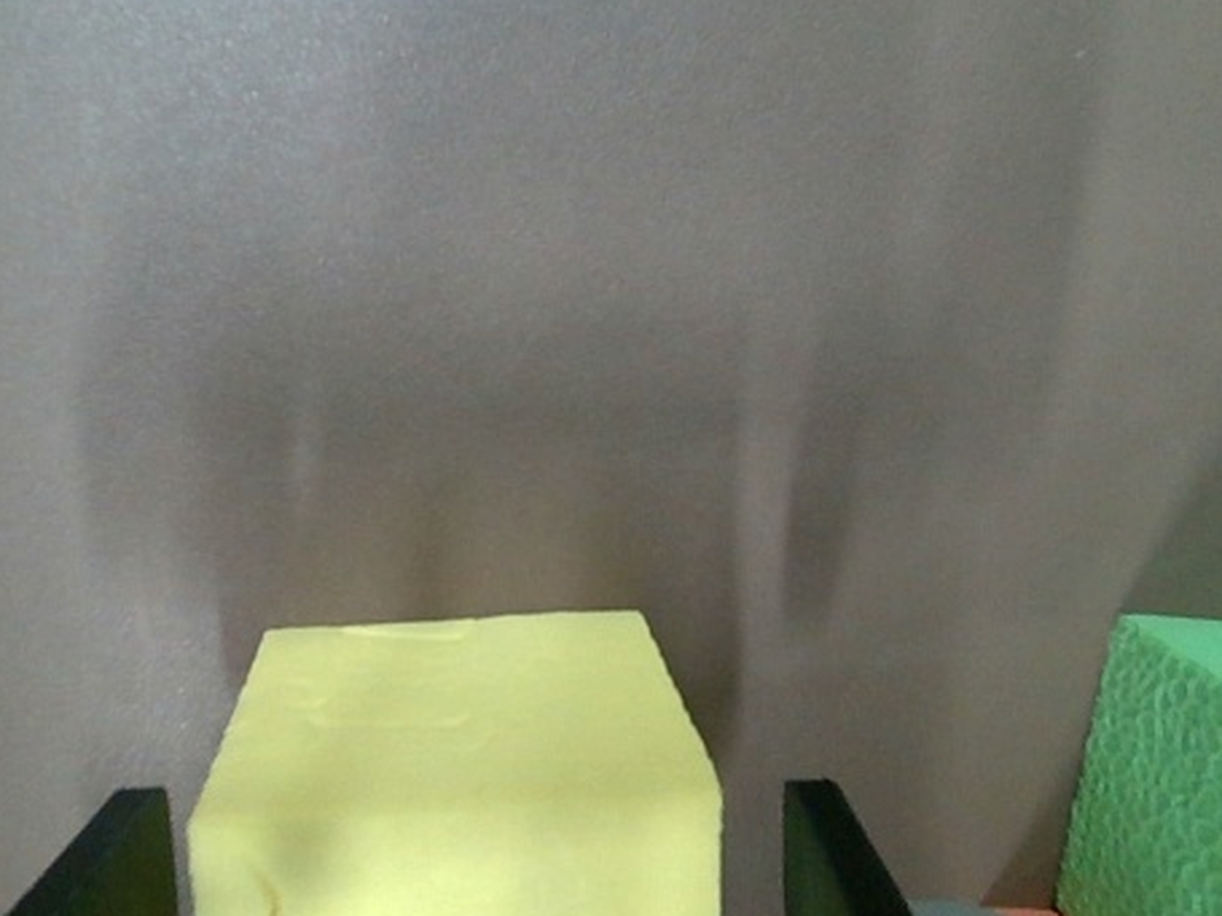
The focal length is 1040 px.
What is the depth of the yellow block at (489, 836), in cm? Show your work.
Actual span ≈ 6.0 cm
Opposite edges: (189, 836), (718, 836)
Span in pixels = 718 − 189 = 529 px
Distance = focal length × actual span ÷ span in pixels = 1040 × 6.0 ÷ 529 = 11.8 cm
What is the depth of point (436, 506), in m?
0.172
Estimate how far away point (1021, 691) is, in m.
0.191
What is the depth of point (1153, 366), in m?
0.181
